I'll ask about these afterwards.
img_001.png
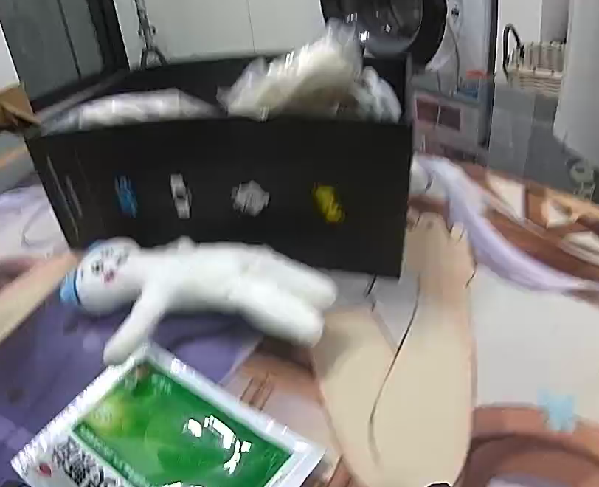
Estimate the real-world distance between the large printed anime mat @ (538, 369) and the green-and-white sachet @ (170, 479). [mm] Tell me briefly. Just about 143 millimeters.
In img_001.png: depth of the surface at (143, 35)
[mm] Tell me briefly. Depth: 2168 millimeters.
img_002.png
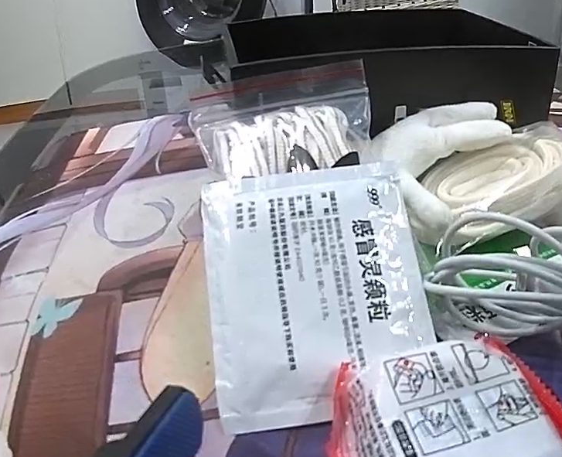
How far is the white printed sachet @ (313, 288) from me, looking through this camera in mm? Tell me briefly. I'd estimate 150 millimeters.
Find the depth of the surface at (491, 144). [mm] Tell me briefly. It's 209 millimeters away.
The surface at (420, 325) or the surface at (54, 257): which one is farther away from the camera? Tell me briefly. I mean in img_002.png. The surface at (54, 257) is the more distant one.
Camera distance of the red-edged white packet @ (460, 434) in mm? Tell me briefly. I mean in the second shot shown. Its depth is about 102 millimeters.
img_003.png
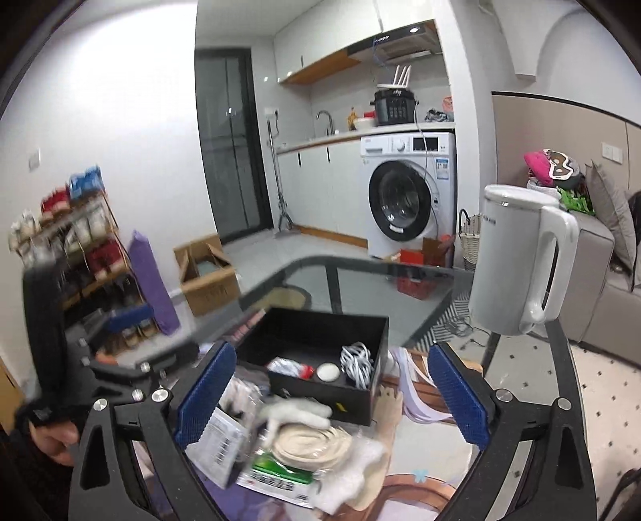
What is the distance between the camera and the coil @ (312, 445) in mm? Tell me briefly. 207 millimeters from the camera.
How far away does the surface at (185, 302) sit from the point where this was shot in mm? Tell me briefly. Its depth is about 1458 millimeters.
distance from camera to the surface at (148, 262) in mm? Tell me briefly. Its depth is about 1033 millimeters.
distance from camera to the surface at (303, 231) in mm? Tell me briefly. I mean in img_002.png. 159 millimeters.
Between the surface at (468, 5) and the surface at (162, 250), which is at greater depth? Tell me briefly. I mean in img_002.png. My answer is the surface at (468, 5).
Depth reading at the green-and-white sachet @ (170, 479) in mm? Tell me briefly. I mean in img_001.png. The depth is 120 millimeters.
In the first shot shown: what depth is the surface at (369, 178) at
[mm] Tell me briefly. 173 millimeters from the camera.
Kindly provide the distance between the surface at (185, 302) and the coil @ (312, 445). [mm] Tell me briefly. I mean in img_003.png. They're about 1591 millimeters apart.
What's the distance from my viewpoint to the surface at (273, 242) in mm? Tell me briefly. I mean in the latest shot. Maybe 2396 millimeters.
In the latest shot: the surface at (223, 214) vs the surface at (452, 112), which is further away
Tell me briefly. The surface at (223, 214).
